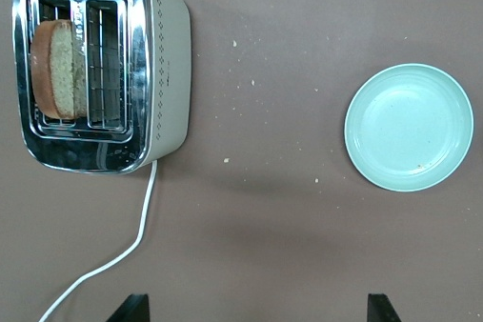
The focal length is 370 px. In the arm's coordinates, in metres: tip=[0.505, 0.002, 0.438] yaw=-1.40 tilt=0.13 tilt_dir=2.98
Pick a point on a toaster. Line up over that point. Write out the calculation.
Toaster: at (130, 22)
Going straight down, the gripper lands at: (288, 143)
Gap right in the image ≈ -0.162 m
Gap up in the image ≈ 0.164 m
Image right, in the arm's axes = (cos(yaw), sin(yaw)) = (cos(-1.40), sin(-1.40)) = (0.170, -0.985)
Image up, in the arm's axes = (-sin(yaw), cos(yaw)) = (0.985, 0.170)
Move = gap right · image right + gap up · image up = -0.162 · (0.170, -0.985) + 0.164 · (0.985, 0.170) = (0.134, 0.187) m
Target = tip + move = (0.505, 0.002) + (0.134, 0.187) = (0.639, 0.189) m
Length of the move = √(0.134² + 0.187²) = 0.230 m
Lined up to begin with (within 0.02 m)? 0.230 ≥ 0.02, so no
